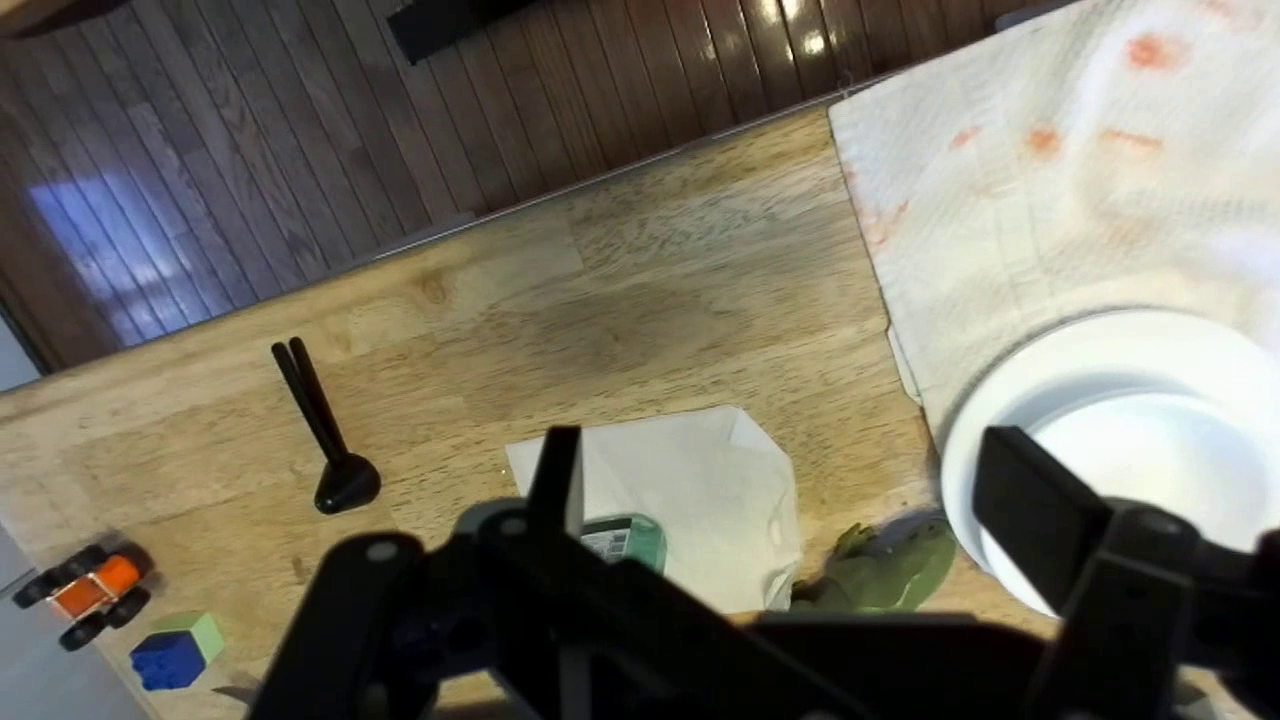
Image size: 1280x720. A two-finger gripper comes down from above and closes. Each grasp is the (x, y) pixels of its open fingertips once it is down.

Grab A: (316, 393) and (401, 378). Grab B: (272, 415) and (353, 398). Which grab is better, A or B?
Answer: B

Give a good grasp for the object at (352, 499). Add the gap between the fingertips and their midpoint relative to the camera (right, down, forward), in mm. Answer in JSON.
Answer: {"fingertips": [[294, 443], [355, 420]], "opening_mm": 47, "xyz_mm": [-199, 42, 457]}

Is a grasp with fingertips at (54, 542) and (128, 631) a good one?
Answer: Yes

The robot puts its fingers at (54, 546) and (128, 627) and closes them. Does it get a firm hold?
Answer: Yes

